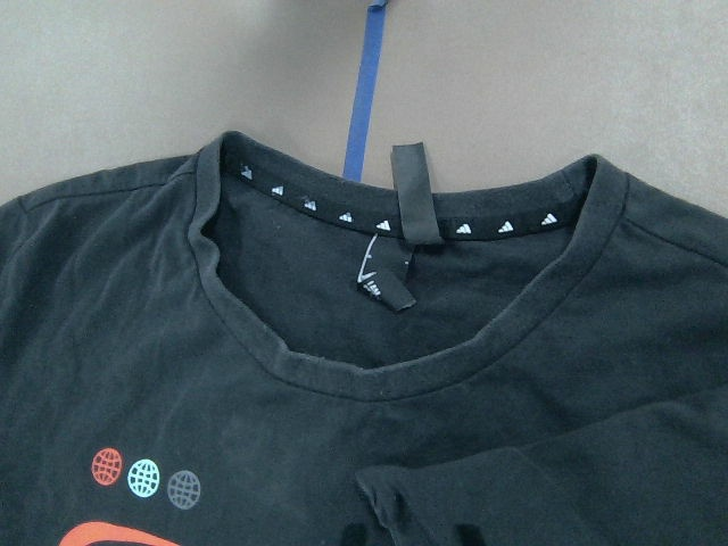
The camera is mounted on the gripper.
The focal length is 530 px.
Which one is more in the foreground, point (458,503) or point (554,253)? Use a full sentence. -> Point (458,503) and point (554,253) differ in depth, and the closer of them is point (458,503).
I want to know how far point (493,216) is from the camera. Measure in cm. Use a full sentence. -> The depth at point (493,216) is 24.3 cm.
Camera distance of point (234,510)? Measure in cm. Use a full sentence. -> In camera coordinates, point (234,510) has a depth of 24.6 cm.
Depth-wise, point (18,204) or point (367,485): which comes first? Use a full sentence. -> Weighing point (18,204) against point (367,485) for camera distance, the nearer is point (367,485).
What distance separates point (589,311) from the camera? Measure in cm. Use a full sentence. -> The camera sees point (589,311) at a depth of 22.5 cm.
